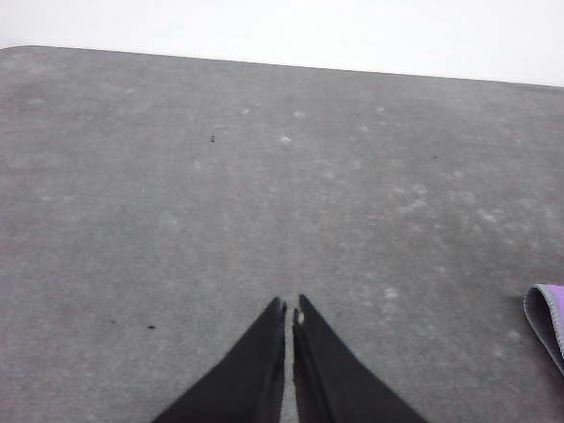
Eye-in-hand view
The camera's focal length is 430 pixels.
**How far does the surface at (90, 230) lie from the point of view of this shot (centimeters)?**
It's roughly 32.0 centimeters from the lens.

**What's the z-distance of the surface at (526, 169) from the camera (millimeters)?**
Estimated at 460 millimeters.

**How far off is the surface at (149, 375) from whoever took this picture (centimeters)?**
It's about 22.7 centimeters away.

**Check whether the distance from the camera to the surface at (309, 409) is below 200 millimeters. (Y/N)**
Y

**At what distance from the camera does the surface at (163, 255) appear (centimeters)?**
30.4 centimeters from the camera.

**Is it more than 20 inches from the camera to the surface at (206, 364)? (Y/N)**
N

